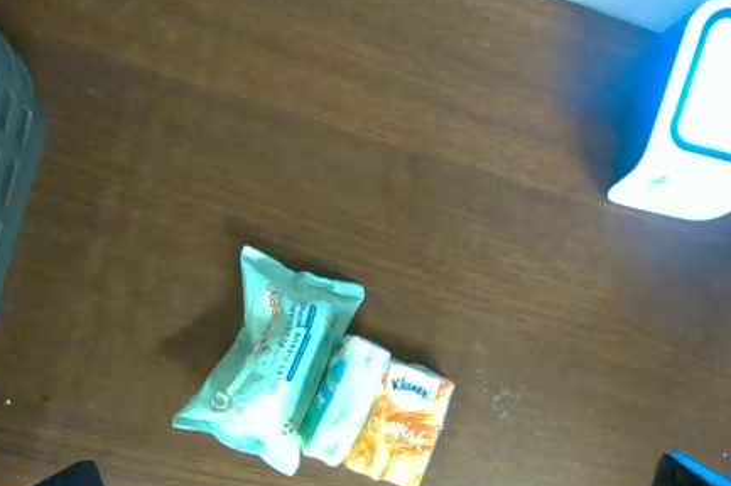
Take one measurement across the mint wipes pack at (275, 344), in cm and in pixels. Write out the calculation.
True span ≈ 11.7 cm
Endpoints: (234, 447), (305, 272)
Span in pixels = √((305 - 234)² + (447 - 272)²) = 189 px
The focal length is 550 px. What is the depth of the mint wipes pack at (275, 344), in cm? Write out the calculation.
Distance from the camera = focal length · true span / span in pixels = 550 · 11.7 / 189 = 34.0 cm
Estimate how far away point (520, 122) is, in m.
0.40
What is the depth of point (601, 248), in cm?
40.5
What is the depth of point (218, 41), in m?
0.38
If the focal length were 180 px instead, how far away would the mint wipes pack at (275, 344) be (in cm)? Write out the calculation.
Distance from the camera = focal length · true span / span in pixels = 180 · 11.7 / 189 = 11.1 cm
